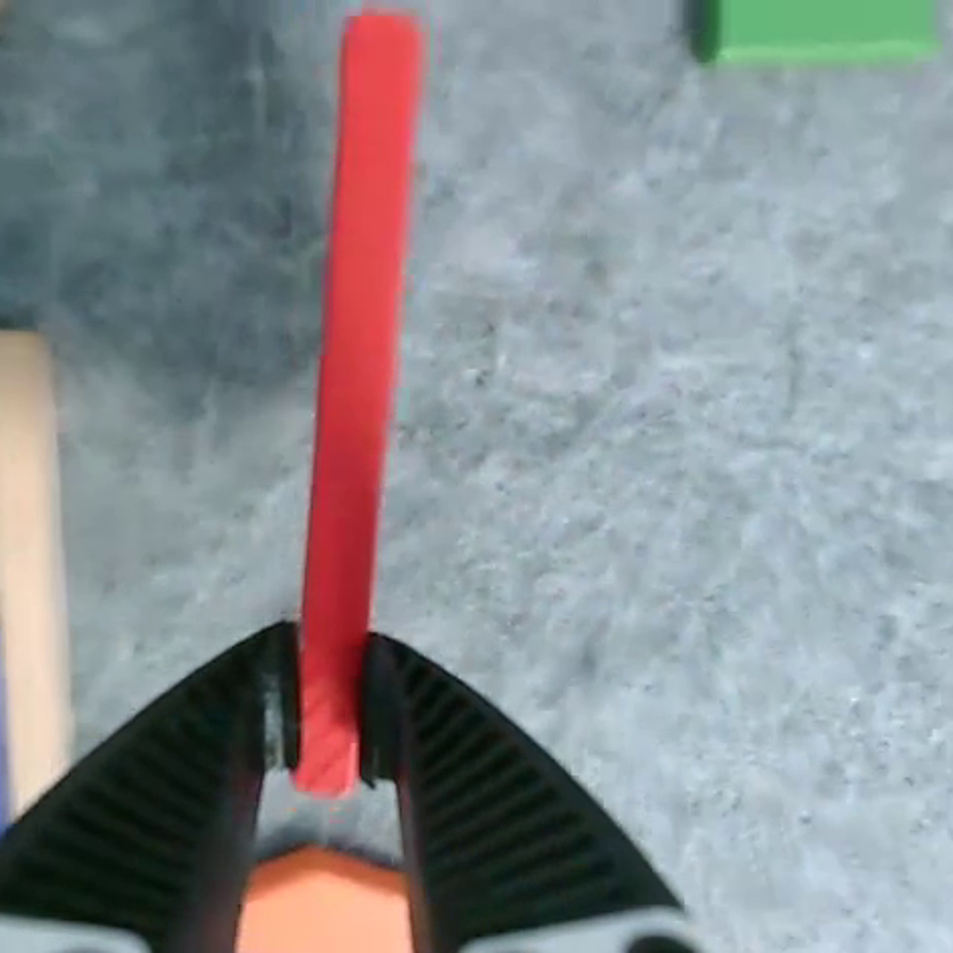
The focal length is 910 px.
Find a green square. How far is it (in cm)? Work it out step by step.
Pixel: (814, 31)
Endpoints: (685, 33), (937, 33)
Apparent size = 937 - 685 = 252 px
Physical size: about 4.0 cm
Depth = focal length * physical size / apparent size = 910 * 4.0 / 252 = 14.4 cm
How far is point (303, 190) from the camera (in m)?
0.16
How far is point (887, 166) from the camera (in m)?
0.16
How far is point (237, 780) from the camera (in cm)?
9.9
